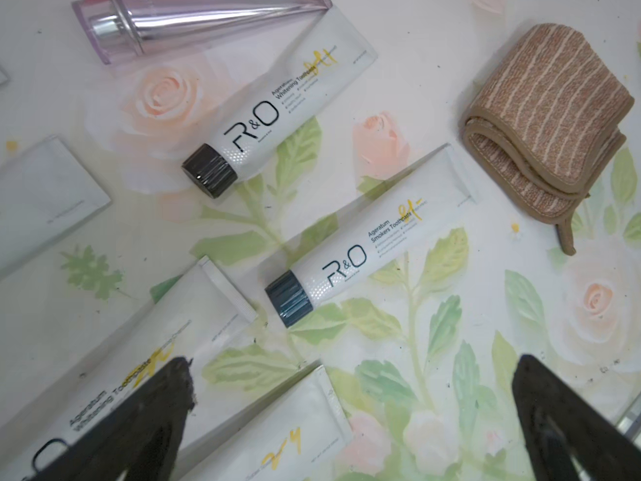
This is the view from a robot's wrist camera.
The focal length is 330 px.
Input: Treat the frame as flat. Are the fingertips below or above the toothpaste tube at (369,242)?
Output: below
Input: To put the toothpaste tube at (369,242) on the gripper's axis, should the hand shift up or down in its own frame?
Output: down
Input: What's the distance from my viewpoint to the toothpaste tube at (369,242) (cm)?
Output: 21.9
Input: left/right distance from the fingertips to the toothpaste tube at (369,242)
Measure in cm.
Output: right by 0.6
